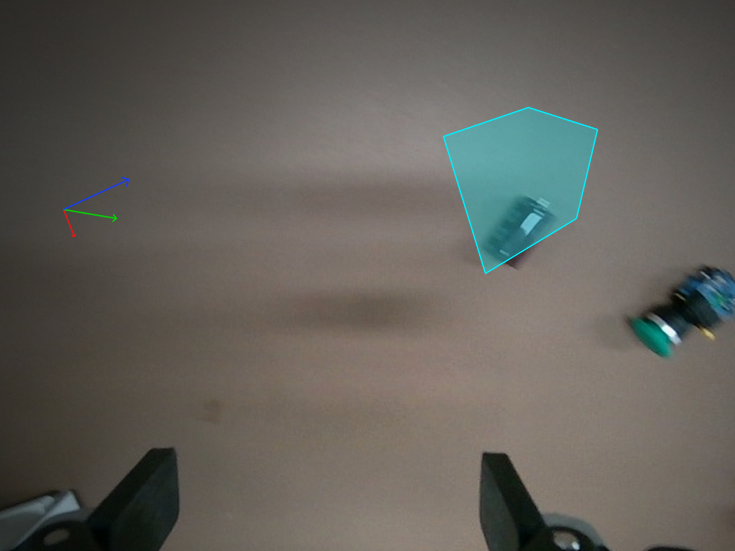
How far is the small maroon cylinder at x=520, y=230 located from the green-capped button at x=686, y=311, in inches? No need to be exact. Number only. 6
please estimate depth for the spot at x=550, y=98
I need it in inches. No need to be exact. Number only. 16
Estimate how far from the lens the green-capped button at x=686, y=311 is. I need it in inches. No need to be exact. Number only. 16
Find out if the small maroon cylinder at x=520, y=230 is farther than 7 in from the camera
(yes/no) yes
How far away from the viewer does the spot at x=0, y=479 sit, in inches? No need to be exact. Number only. 20
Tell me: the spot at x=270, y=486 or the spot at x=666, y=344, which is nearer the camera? spot at x=666, y=344
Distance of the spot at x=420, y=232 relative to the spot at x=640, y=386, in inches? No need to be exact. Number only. 9
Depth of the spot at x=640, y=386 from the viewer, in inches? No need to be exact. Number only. 18
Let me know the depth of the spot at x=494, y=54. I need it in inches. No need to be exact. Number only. 15
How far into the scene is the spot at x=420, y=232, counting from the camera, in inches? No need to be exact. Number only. 17
